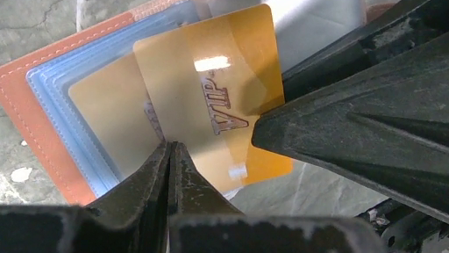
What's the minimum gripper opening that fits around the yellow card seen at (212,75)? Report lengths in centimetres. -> Around 5.4cm.
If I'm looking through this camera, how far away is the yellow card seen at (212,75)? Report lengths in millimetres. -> Around 140mm.
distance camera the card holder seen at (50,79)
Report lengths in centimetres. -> Around 12.9cm.
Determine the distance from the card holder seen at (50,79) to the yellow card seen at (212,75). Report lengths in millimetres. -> Around 63mm.
